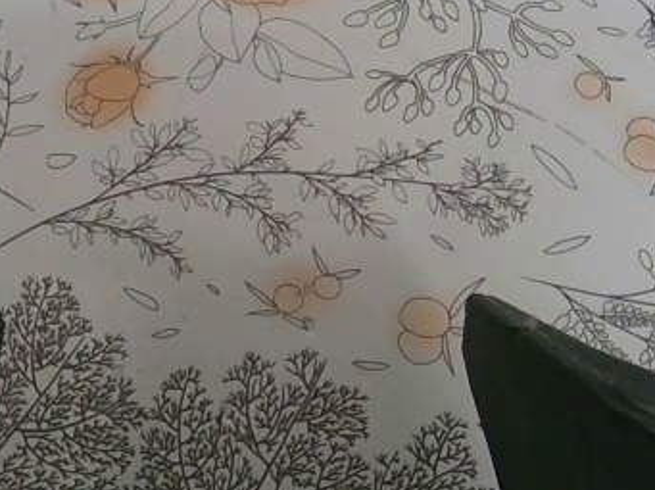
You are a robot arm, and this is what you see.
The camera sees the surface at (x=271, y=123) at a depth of 18.0 cm.
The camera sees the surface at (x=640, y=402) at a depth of 9.4 cm.
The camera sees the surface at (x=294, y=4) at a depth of 18.8 cm.
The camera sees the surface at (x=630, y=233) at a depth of 18.3 cm.
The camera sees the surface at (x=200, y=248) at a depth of 17.2 cm.
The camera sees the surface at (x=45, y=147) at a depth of 17.4 cm.
